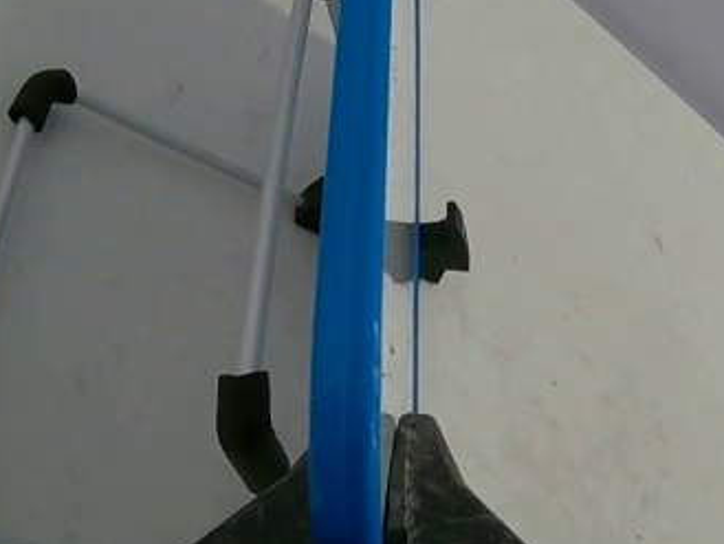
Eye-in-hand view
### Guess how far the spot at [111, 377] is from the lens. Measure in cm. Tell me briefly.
26.0cm, roughly.

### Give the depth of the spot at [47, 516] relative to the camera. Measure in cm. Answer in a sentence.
The camera is 23.0cm from the spot at [47, 516].

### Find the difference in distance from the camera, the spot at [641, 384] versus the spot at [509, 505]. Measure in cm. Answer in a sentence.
The spot at [641, 384] sits 9.4cm further back.

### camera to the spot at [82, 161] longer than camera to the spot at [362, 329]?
yep

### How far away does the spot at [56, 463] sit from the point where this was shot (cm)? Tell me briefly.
Roughly 23.8cm from the viewpoint.

